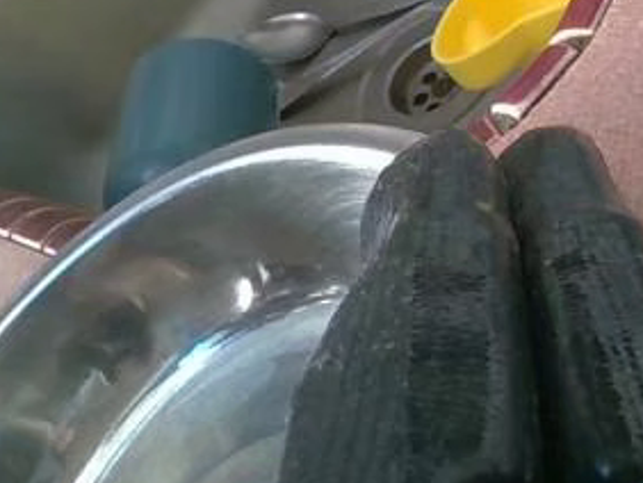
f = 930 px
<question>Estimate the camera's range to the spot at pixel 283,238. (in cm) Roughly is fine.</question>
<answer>17</answer>
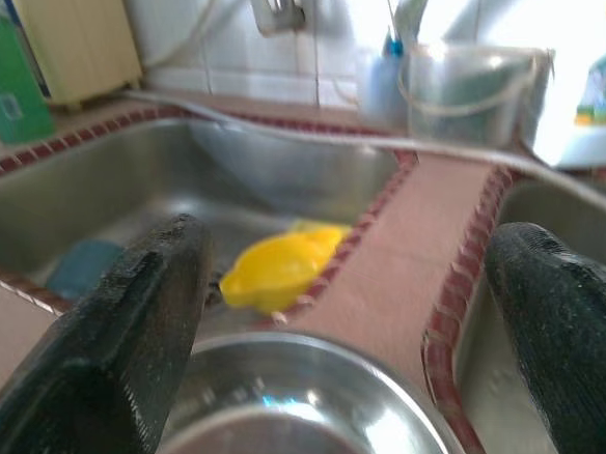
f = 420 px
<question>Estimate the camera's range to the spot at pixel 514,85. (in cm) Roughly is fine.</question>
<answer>35</answer>
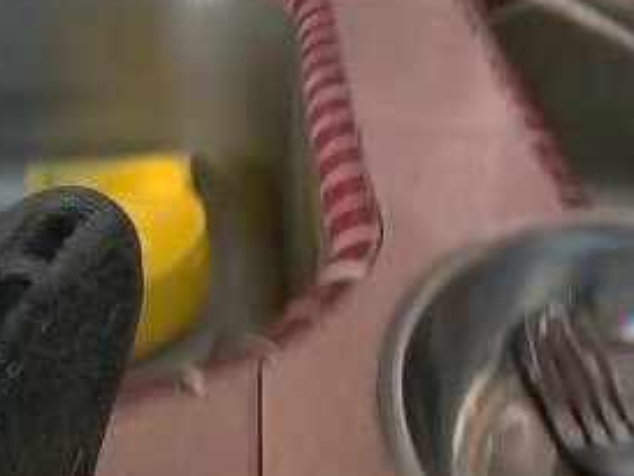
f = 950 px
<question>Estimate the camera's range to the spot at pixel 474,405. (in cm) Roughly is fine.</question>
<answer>23</answer>
